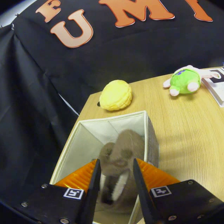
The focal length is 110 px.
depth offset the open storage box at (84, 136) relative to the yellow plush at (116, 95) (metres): -0.16
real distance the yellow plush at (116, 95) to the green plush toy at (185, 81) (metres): 0.28
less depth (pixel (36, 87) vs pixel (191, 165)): pixel (191, 165)
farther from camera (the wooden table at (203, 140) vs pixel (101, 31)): pixel (101, 31)
